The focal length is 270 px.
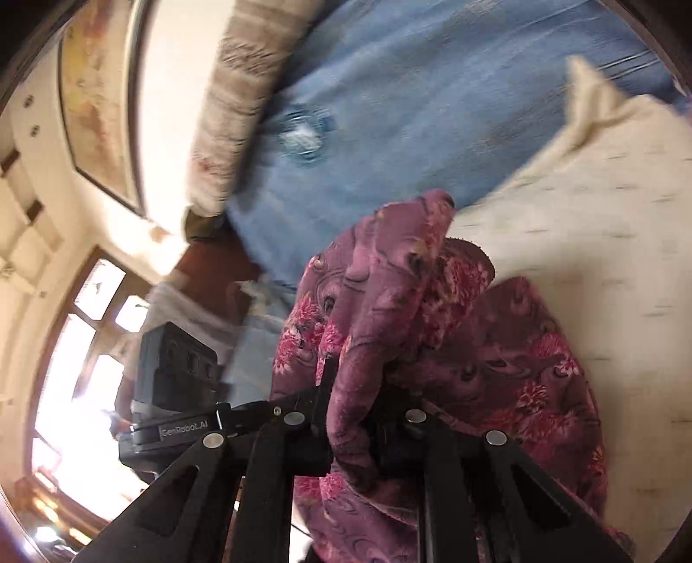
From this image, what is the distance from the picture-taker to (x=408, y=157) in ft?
1.20

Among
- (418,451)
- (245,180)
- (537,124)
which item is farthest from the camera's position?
(245,180)

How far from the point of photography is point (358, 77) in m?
0.30

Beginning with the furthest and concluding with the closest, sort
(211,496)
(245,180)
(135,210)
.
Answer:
(135,210)
(245,180)
(211,496)

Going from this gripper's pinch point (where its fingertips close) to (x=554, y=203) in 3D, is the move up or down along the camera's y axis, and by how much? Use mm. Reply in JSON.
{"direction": "up", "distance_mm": 135}

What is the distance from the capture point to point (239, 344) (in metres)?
0.80

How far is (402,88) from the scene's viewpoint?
0.28m

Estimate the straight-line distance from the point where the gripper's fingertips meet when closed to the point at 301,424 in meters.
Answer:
0.05

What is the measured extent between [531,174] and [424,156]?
0.16m

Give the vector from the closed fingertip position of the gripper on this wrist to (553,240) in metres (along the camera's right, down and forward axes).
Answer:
(0.193, -0.090, 0.066)

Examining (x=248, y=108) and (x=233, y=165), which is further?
(x=233, y=165)

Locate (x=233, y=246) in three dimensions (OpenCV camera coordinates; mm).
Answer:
(-436, -189, 918)

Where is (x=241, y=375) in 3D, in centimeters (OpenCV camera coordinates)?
(-31.7, 23.0, 71.5)

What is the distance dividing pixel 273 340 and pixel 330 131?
1.842 ft

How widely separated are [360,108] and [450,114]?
143mm

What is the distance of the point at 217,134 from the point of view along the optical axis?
0.42 m

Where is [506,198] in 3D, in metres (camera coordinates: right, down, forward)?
(0.201, -0.126, 0.285)

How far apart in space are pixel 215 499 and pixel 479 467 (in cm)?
7.5

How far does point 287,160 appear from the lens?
1.642 ft

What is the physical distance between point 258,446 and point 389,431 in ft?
0.13

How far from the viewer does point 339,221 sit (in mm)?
535

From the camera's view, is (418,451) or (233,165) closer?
(418,451)

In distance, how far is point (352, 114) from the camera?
0.36 meters

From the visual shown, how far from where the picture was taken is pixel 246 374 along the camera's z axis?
27.95 inches

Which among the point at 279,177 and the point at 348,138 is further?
the point at 279,177

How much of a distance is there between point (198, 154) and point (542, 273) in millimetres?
666

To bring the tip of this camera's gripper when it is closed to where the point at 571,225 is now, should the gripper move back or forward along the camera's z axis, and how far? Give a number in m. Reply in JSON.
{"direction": "forward", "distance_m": 0.051}
